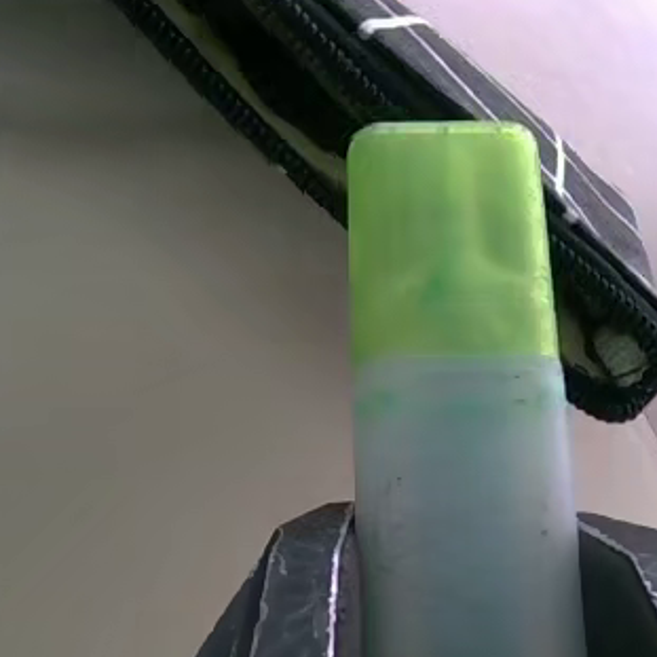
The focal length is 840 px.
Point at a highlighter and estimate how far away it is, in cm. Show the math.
Position in the image: (459, 510)
Edge pixels: (358, 540), (575, 534)
Size in the image = √((575 - 358)² + (540 - 534)²) = 217 px
Physical size ≈ 2.2 cm
Distance = focal length · physical size / size in the image = 840 · 2.2 / 217 = 8.5 cm
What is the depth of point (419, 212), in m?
0.093
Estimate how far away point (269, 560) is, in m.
0.078
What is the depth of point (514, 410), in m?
0.086
